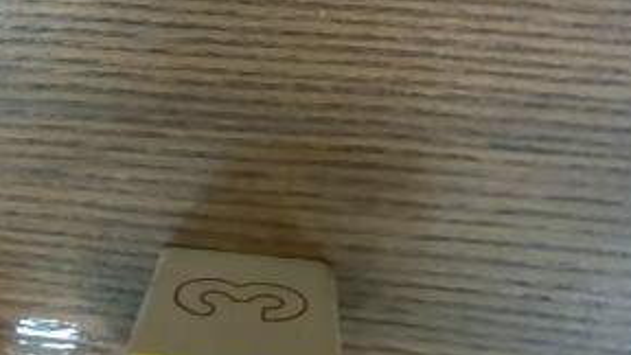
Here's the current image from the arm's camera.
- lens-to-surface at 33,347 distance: 13.1 cm.
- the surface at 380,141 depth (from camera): 11.6 cm.
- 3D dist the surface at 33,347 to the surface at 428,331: 7.3 cm.
